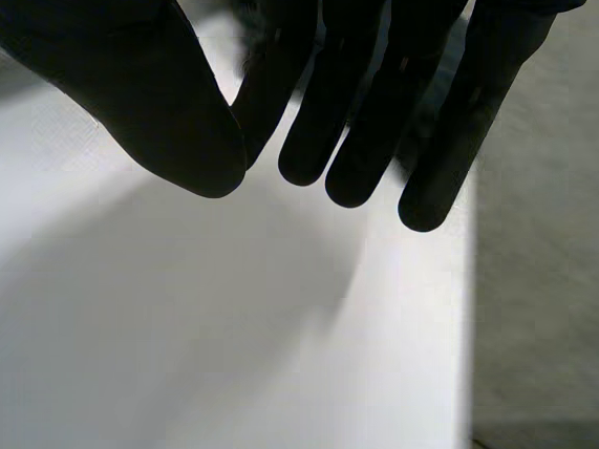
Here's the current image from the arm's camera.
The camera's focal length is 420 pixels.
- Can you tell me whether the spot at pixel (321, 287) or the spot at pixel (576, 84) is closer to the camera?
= spot at pixel (321, 287)
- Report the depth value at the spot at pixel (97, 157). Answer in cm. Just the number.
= 16.0
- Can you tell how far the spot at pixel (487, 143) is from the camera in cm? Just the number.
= 68.9
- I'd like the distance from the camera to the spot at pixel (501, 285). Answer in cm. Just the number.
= 85.5
